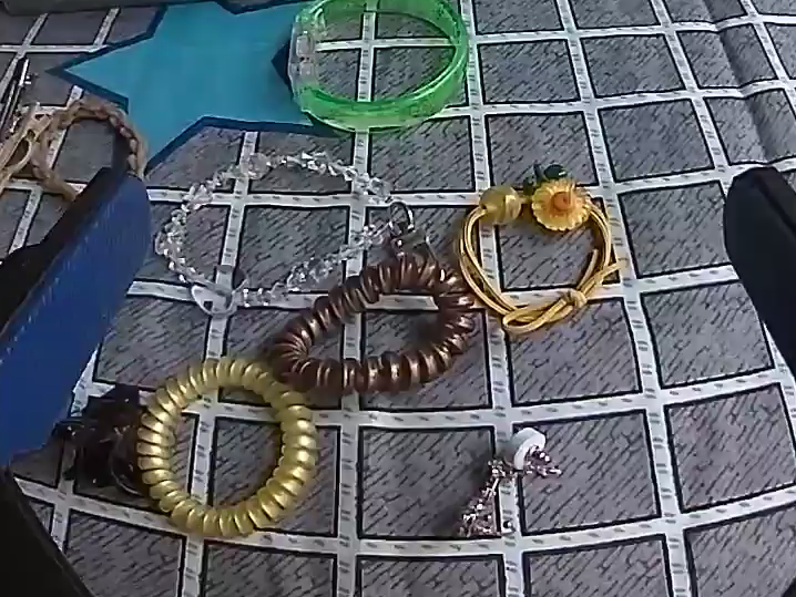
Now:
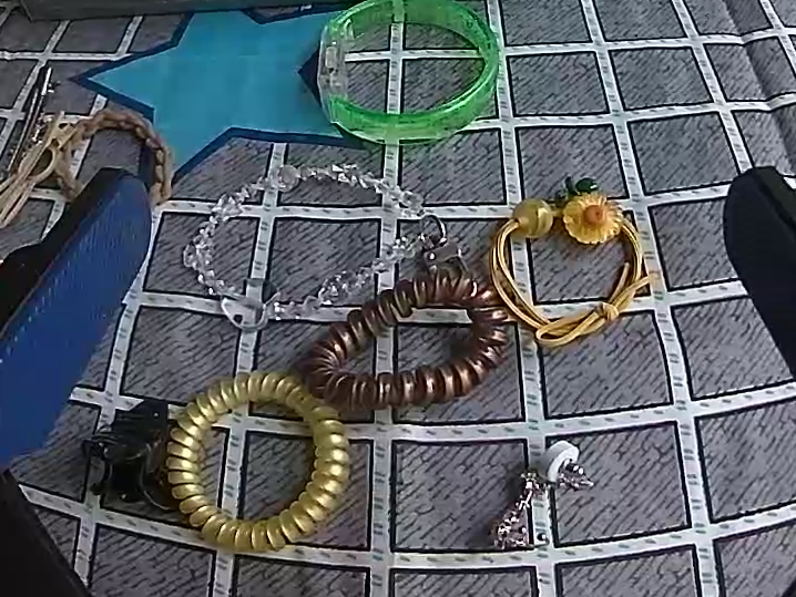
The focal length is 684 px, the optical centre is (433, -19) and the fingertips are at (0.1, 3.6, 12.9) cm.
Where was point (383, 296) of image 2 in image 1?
[349, 282]
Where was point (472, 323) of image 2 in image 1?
[439, 310]
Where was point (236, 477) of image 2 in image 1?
[206, 463]
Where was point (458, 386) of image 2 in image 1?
[423, 372]
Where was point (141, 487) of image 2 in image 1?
[111, 473]
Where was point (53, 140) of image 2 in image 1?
[29, 131]
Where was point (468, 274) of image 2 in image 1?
[435, 260]
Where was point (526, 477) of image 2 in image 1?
[493, 464]
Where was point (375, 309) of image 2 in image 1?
[341, 295]
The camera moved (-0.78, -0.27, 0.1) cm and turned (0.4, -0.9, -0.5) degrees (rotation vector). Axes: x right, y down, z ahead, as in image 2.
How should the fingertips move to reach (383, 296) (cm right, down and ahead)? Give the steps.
Same point in image 1: (349, 282)
Lens distortion: too large to triangulate
Depth by eye: about 18.6 cm
Right of the camera: about -1.5 cm
Down from the camera: about 9.3 cm
Offset = (right, down, depth) - fingertips = (-1.5, 9.3, 18.6) - (0.1, 3.6, 12.9) = (-1.6, 5.7, 5.7) cm
Would the fingertips close on that exact spot? no
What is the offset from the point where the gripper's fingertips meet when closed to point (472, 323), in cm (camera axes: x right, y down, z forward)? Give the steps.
Same point in image 1: (439, 310)
Lens distortion: too large to triangulate
Depth by eye: about 18.3 cm
Right of the camera: about 1.1 cm
Down from the camera: about 10.1 cm
Offset = (right, down, depth) - fingertips = (1.1, 10.1, 18.3) - (0.1, 3.6, 12.9) = (1.0, 6.5, 5.4) cm
Would the fingertips close on that exact spot? no
